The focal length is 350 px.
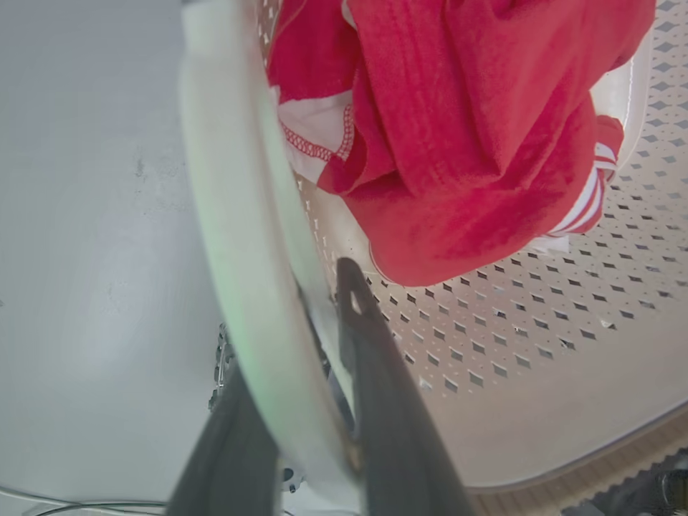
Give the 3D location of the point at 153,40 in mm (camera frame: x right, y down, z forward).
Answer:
(-208, -238, 362)

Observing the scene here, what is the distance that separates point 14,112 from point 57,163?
10.3 centimetres

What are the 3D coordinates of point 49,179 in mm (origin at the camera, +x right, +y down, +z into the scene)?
(-291, -78, 327)

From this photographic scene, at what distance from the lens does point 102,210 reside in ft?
1.109

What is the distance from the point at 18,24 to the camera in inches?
12.75

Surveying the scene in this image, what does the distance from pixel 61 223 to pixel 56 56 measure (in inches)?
7.15

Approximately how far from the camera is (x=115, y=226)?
1.124 feet

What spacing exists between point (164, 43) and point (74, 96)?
115 millimetres

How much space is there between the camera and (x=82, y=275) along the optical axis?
35.9cm

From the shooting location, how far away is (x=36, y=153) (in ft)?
1.067

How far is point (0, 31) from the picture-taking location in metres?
0.321

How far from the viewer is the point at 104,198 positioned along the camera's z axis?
33.5 cm

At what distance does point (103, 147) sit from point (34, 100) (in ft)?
0.412

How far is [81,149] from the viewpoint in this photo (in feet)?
1.065

